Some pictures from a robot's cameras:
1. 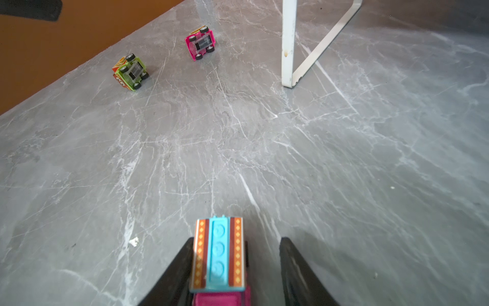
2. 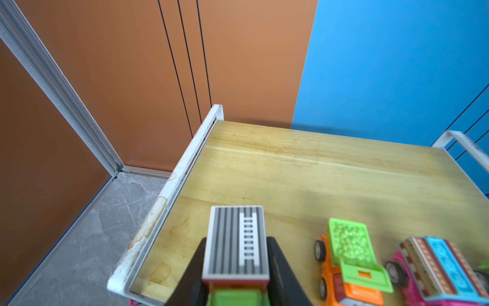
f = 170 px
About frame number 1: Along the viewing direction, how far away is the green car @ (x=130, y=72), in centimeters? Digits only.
24.4
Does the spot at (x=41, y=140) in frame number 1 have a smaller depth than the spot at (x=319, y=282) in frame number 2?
No.
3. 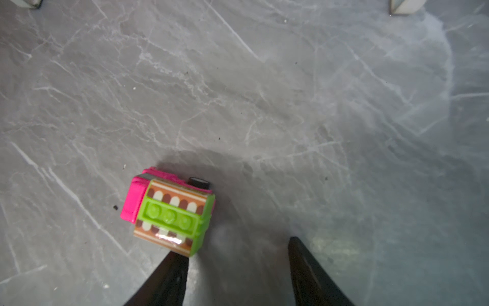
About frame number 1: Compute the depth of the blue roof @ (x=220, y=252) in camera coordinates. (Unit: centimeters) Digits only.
8.0
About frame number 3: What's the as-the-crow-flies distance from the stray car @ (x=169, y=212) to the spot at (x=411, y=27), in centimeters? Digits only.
17.2
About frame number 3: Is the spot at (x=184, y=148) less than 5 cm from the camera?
No.
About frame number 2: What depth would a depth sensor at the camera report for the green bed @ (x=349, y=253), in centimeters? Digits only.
10.7
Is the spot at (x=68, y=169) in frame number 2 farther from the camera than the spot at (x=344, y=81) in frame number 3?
Yes.
